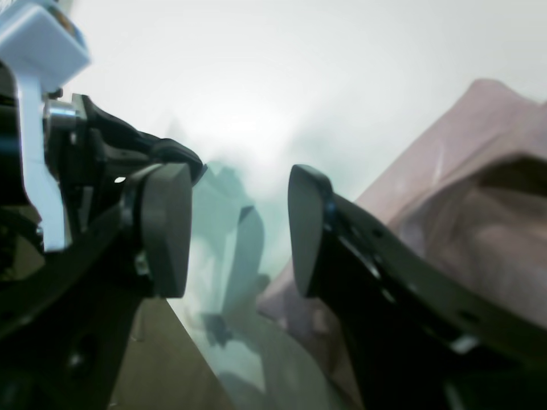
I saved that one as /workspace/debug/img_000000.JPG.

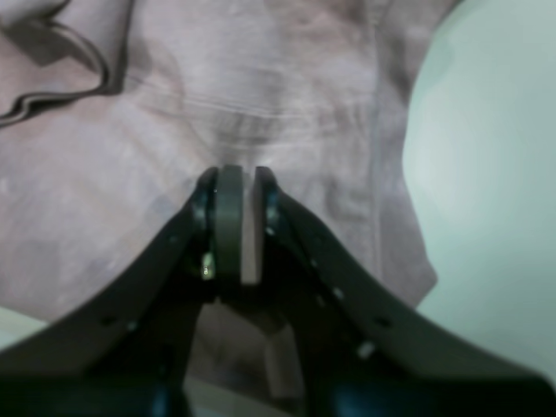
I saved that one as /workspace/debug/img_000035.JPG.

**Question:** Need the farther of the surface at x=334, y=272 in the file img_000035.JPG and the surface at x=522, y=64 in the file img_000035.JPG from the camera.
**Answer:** surface at x=522, y=64 in the file img_000035.JPG

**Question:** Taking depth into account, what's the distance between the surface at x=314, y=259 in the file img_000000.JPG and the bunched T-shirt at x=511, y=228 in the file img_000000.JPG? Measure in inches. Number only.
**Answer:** 5.0

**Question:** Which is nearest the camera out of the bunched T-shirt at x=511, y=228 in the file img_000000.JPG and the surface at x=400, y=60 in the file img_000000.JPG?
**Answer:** bunched T-shirt at x=511, y=228 in the file img_000000.JPG

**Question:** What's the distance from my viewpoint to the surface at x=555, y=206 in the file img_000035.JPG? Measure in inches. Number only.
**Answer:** 5.5

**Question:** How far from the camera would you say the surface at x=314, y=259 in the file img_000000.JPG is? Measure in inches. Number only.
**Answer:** 3.5

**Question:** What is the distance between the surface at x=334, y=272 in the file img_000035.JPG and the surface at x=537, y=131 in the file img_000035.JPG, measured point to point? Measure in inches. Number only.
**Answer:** 5.1

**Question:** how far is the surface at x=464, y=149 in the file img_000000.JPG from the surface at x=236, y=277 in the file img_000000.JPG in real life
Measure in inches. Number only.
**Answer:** 6.8

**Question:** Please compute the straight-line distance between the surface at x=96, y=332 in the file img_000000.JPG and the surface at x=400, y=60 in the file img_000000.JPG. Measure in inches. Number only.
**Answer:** 8.2

